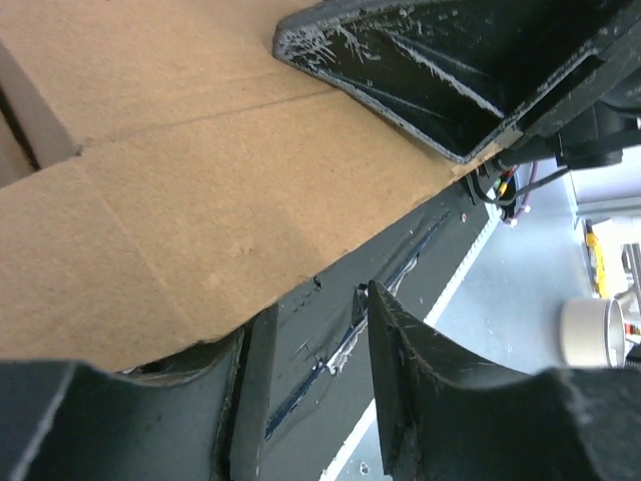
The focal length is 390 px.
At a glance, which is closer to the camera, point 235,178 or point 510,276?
point 235,178

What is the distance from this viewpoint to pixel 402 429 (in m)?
0.089

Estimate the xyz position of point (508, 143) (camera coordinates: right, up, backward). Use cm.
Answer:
(6.7, 3.6, -14.4)

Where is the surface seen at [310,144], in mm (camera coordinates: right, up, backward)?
(-5, 29, -119)

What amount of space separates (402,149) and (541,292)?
511 mm

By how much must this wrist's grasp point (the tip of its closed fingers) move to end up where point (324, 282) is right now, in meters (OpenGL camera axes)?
(0.001, -0.008, -0.112)

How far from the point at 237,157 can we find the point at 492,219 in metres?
0.411

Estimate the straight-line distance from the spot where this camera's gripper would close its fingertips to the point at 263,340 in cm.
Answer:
3.3

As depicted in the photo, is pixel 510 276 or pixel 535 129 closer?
pixel 535 129

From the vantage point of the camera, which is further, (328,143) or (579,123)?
(579,123)

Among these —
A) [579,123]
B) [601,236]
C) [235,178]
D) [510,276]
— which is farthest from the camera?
[601,236]

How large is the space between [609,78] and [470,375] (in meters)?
0.109

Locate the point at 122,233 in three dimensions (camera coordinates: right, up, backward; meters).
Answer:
(-0.043, 0.002, -0.082)

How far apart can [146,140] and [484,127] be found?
0.106 metres

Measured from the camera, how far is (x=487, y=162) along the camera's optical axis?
426 millimetres

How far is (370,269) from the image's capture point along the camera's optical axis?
0.295 meters

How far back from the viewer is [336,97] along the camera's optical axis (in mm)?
136

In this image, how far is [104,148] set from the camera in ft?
0.288

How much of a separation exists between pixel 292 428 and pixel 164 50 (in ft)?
0.685

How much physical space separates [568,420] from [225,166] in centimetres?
8.9

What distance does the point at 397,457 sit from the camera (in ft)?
0.314

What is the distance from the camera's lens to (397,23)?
116 mm

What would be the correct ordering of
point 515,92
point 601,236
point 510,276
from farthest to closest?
point 601,236
point 510,276
point 515,92

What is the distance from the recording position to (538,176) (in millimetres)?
576

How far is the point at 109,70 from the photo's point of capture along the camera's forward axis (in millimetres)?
99

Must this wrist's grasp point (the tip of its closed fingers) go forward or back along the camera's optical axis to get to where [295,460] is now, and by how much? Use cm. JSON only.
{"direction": "forward", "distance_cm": 8.5}

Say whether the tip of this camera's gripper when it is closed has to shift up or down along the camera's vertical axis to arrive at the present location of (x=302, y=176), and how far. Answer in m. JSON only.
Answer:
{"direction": "up", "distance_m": 0.038}
